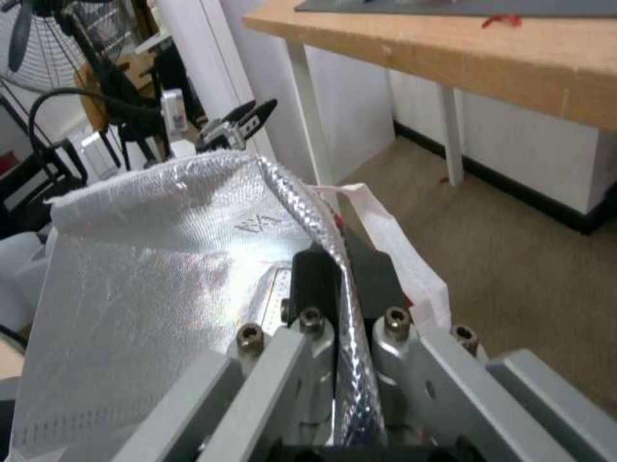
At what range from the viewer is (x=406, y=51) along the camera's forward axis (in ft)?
0.826

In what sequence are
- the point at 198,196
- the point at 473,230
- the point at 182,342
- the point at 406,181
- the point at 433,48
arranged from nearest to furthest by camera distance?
1. the point at 198,196
2. the point at 182,342
3. the point at 433,48
4. the point at 473,230
5. the point at 406,181

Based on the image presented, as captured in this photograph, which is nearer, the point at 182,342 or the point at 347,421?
the point at 347,421

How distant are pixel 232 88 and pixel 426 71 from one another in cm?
113.5

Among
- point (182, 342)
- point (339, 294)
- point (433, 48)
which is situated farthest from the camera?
point (433, 48)

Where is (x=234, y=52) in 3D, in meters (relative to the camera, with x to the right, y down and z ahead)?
(-0.287, -0.521, 1.207)

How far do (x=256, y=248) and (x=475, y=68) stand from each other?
0.160m

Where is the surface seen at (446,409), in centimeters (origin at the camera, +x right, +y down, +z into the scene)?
(3.3, 3.2, 7.5)

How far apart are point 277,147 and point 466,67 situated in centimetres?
130.4

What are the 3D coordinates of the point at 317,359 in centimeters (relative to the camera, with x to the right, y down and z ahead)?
(0.3, 2.9, 9.2)

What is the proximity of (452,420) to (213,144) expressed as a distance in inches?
15.04

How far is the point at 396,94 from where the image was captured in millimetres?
1506

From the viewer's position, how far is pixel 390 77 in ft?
4.950

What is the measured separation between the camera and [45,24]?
43.24 inches

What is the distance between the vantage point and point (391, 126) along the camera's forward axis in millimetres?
1606

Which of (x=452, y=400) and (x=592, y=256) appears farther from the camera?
(x=592, y=256)

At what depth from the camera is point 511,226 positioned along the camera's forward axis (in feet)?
3.364

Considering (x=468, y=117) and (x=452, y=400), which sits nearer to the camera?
(x=452, y=400)

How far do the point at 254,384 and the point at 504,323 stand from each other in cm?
96.6

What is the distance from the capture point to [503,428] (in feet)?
0.198

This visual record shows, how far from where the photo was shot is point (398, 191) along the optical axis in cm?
136.2

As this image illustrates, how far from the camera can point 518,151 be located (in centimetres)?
101.4
